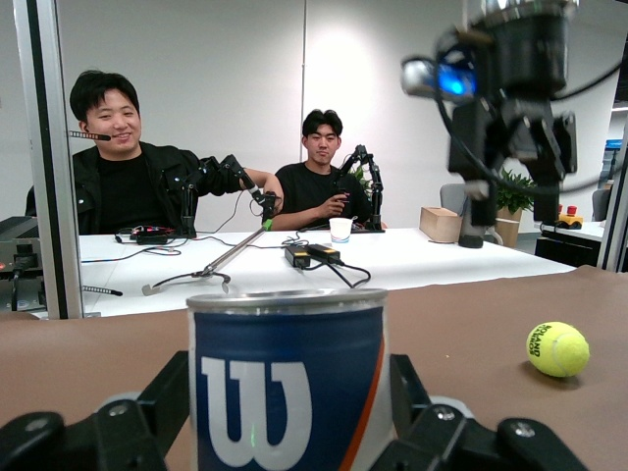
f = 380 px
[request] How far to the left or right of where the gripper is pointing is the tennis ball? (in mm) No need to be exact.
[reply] Around 298 mm right.
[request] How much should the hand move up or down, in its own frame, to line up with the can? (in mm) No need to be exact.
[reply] 26 mm up in the tool frame.
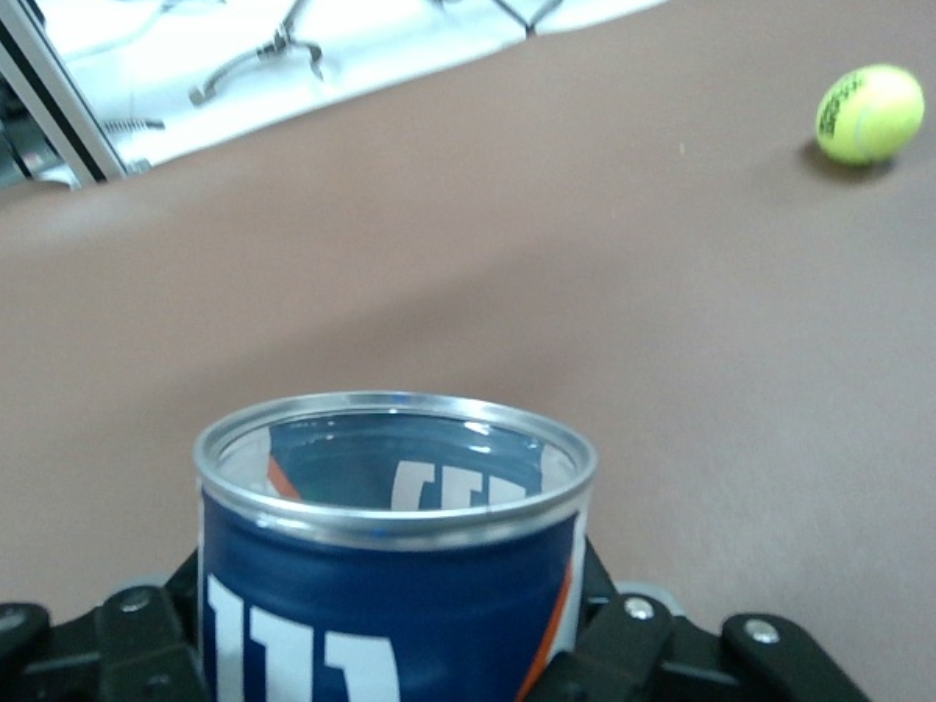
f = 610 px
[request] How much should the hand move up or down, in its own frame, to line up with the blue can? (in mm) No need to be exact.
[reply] 39 mm up in the tool frame.
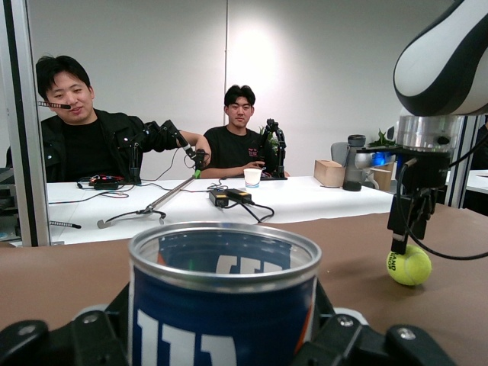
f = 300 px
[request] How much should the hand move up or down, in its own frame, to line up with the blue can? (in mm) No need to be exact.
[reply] 35 mm up in the tool frame.
